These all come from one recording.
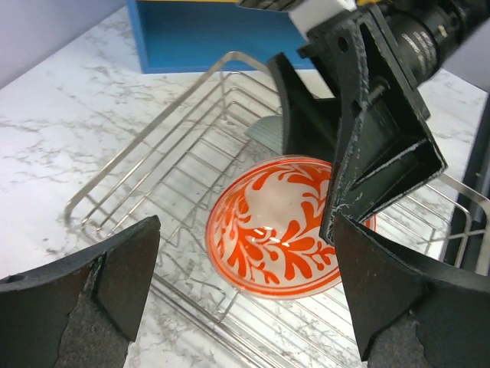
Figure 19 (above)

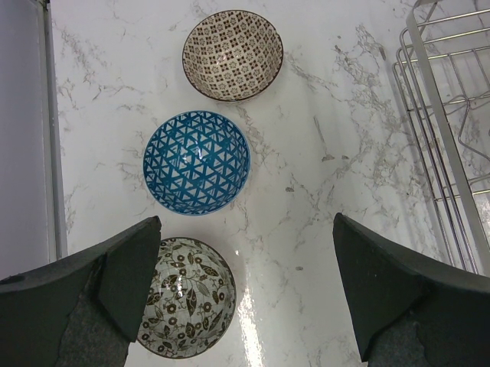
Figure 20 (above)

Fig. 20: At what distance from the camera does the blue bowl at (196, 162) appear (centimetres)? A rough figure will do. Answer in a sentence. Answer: That's 37 centimetres.
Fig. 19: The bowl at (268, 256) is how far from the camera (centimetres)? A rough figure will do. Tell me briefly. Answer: 23 centimetres.
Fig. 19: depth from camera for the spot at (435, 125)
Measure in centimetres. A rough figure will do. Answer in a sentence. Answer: I'd estimate 56 centimetres.
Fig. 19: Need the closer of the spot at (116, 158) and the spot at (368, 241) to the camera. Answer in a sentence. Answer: Pretty sure it's the spot at (368, 241).
